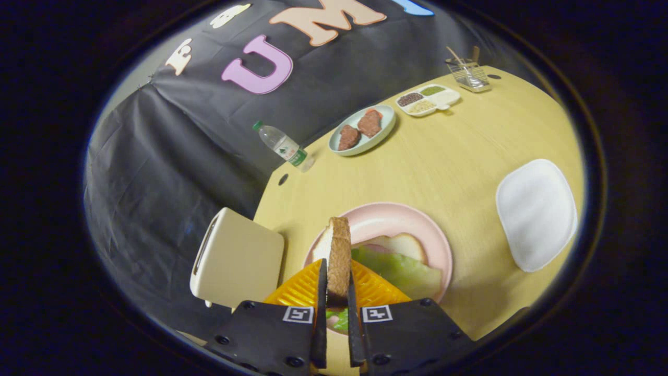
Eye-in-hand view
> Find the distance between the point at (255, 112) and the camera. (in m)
0.585 m.
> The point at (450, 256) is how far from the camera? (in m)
0.130 m.
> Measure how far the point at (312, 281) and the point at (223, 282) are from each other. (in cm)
21.0 cm.
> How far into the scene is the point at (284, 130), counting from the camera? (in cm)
67.3 cm.
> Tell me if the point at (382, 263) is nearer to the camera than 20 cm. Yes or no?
Yes.
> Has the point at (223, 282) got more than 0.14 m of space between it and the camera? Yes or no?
Yes.
